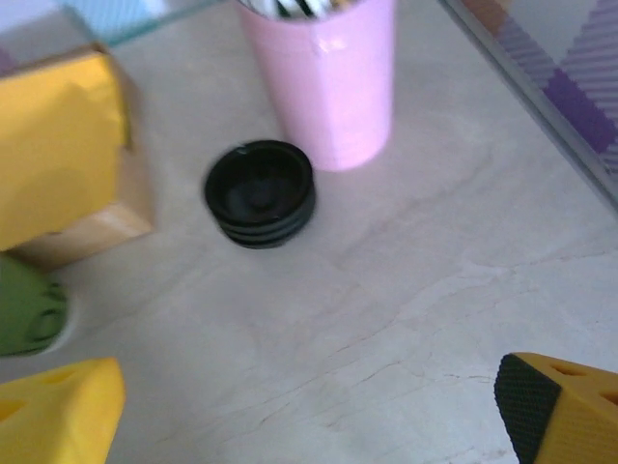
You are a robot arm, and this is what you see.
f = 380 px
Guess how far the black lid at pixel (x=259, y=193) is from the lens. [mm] Looks like 314 mm.
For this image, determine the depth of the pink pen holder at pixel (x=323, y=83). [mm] Roughly 247 mm from the viewpoint.
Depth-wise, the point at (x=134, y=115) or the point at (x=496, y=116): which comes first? Going with the point at (x=496, y=116).
